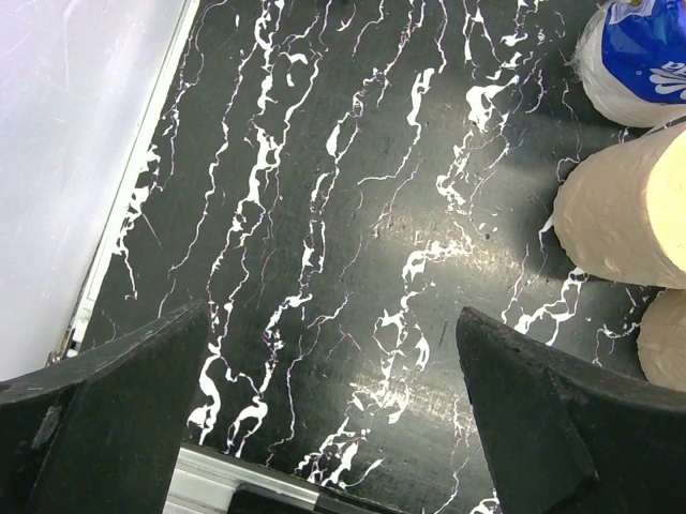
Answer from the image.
Q1. how much further does the gripper need to advance to be level with the tan roll at <632, 214>
I need it in cm. Number only.
A1. 11.0

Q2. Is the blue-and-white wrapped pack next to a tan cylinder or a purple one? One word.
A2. Tan

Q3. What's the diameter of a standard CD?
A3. 120 mm

Q4. To grab the tan roll at <632, 214>, do I steer left or right?
A4. right

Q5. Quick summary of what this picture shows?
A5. Two dark gripper fingers over a black marble-patterned surface, with tan cylinders and a blue-and-white wrapped pack on the right and a pale panel on the left.

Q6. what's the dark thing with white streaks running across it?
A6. It's a black surface with a white marble-like pattern.

Q7. What's the distance between the gripper's fingertips and the blue-and-white wrapped pack at <632, 54> in cm? Number only.
A7. 29.2

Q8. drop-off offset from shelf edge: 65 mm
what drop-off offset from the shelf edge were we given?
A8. The drop-off offset is 65 mm from the shelf edge.

